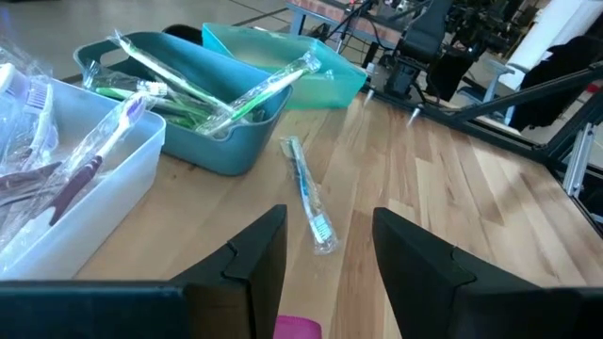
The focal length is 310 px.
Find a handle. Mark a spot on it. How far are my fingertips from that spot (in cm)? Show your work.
Where the fingertips would meet: at (331, 225), depth ≈ 11.0 cm
Handle: at (82, 178), depth ≈ 21.6 cm
Forward = object depth - fingertip depth = 21.6 - 11.0 = 10.6 cm
Right of the fingertips ≈ -16.8 cm
Down from the fingertips ≈ -1.4 cm
Total distance = √(forward² + right² + down²) = √(10.6² + (-16.8)² + (-1.4)²) = 19.9 cm
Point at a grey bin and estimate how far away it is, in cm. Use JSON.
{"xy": [224, 76], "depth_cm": 40.1}
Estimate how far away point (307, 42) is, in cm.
66.0
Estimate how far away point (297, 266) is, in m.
0.272
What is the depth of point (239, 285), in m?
0.057
